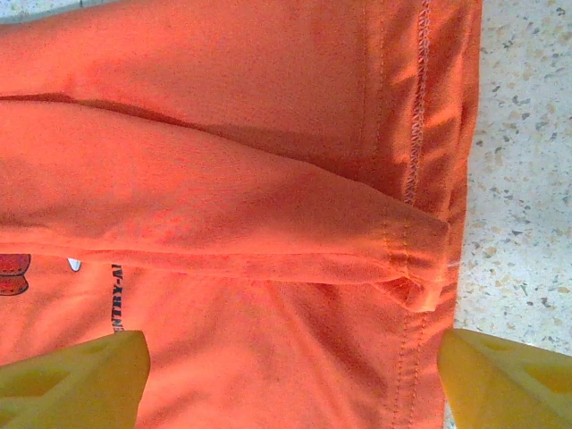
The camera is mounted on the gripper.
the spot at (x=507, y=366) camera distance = 0.07m
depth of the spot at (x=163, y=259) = 0.17m
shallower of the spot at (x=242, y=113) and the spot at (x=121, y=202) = the spot at (x=242, y=113)
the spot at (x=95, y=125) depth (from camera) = 0.17m
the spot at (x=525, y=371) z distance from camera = 0.07m
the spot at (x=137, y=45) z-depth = 0.16m
